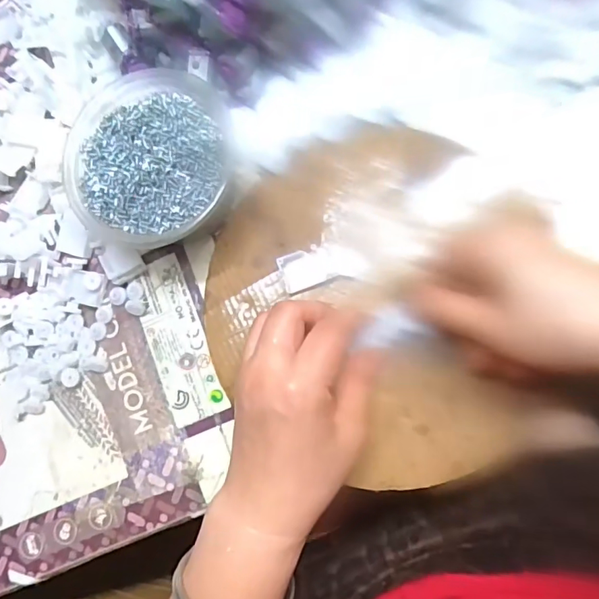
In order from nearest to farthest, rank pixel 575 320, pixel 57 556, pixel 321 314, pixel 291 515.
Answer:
pixel 575 320, pixel 291 515, pixel 321 314, pixel 57 556

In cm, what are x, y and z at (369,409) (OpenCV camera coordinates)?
(4.3, 6.7, 29.3)

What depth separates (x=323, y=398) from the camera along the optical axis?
245 mm

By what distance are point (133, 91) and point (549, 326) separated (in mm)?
278

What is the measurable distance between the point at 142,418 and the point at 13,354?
10.4 cm

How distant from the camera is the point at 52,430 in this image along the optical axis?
1.058ft

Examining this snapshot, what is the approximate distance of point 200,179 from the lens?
29.5 cm

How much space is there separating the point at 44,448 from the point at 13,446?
2.4cm

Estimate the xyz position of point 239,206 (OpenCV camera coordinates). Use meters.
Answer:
(-0.041, -0.063, 0.327)

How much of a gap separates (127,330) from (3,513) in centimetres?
14.6

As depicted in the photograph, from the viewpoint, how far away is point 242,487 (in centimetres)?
25.4

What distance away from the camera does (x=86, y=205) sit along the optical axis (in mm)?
292

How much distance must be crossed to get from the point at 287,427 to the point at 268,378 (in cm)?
2.6

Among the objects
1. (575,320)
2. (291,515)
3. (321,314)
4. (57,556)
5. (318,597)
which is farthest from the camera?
(318,597)

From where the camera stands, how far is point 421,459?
28.8 cm

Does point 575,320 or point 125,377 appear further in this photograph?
point 125,377

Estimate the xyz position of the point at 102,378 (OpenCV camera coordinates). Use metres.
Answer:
(-0.134, 0.054, 0.325)

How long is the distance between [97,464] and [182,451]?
5.6cm

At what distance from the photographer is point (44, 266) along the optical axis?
32.7 centimetres

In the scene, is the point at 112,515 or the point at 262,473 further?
the point at 112,515

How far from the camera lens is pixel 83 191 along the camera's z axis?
296 mm

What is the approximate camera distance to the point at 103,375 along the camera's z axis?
0.33 meters

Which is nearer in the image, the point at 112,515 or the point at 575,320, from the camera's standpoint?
the point at 575,320
